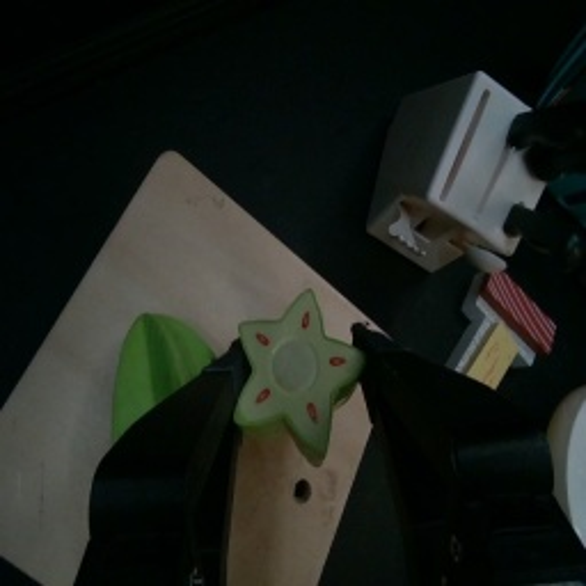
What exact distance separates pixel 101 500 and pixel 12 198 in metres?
0.241

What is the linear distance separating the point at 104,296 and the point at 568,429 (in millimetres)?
324

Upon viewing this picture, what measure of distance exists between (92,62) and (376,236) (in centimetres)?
23.9

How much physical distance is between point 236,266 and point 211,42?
0.184 m

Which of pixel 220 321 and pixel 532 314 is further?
pixel 532 314

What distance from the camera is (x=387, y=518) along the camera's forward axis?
27.6 centimetres

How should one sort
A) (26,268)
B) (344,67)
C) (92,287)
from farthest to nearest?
1. (344,67)
2. (26,268)
3. (92,287)

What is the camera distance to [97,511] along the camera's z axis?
6.9 centimetres

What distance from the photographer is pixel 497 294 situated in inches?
11.77

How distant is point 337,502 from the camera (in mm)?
181

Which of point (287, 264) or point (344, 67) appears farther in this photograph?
point (344, 67)

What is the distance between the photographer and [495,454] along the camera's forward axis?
0.237 ft

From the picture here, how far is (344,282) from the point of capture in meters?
0.292

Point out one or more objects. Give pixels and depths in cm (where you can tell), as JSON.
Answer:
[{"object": "white box", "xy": [458, 156]}, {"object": "small striped block", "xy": [511, 310], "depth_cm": 30.0}, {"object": "drawer", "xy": [161, 298], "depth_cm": 17.4}]

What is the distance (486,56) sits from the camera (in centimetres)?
36.0

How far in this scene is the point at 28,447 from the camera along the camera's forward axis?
5.96 inches

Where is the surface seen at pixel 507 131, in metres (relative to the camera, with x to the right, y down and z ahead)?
(0.131, -0.076, 0.219)

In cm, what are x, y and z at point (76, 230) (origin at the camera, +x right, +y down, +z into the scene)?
(-15.0, -3.4, 24.6)
